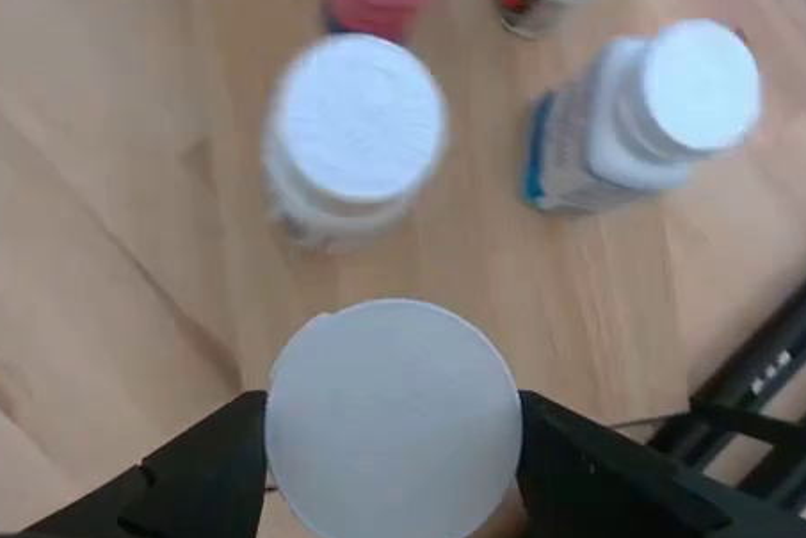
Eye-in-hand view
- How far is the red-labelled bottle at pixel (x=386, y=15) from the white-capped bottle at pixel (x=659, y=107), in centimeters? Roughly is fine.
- 10 cm.
